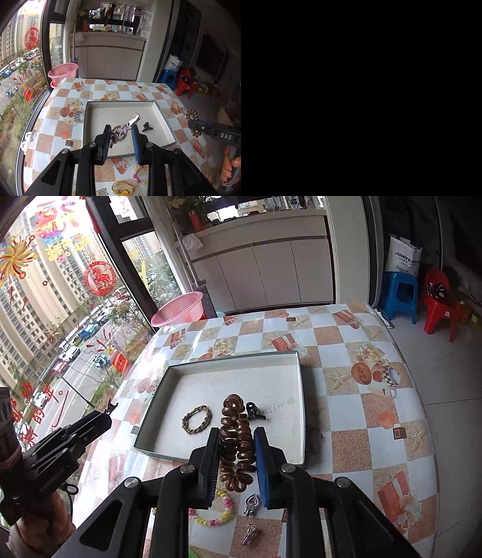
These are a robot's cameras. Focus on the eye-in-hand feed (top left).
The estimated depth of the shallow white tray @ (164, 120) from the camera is 0.335 metres.
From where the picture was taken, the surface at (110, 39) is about 1.133 metres away.
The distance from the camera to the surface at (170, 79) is 1.676 metres.
